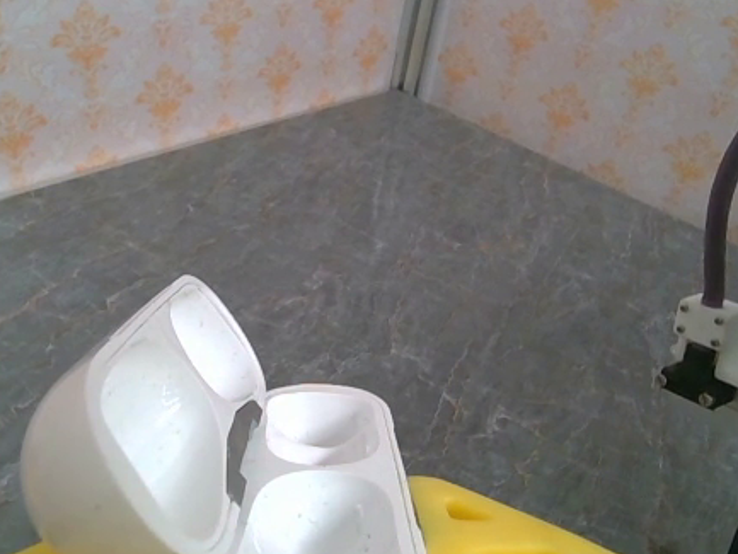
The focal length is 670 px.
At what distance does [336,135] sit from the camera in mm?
669

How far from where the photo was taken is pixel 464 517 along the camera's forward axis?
77 mm

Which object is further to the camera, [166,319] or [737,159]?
[737,159]

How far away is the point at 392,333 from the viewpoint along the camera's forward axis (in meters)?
0.438

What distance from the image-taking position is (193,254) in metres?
0.468

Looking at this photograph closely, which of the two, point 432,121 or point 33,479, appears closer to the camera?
point 33,479

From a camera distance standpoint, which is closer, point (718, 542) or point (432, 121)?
point (718, 542)

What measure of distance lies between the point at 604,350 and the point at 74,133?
0.447 metres

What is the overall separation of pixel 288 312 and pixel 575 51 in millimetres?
461

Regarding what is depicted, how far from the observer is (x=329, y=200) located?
0.561 metres

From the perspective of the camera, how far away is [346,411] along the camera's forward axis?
0.088 m

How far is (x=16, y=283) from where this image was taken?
1.344 feet

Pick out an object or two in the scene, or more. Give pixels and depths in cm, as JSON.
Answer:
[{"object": "white charging case", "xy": [319, 536], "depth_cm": 6.5}]

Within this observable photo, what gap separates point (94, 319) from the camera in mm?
397

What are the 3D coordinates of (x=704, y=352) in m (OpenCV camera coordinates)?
(0.131, 0.029, 0.275)

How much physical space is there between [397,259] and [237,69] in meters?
0.283

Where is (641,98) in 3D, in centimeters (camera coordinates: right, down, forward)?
(26.9, -17.8, 68.6)
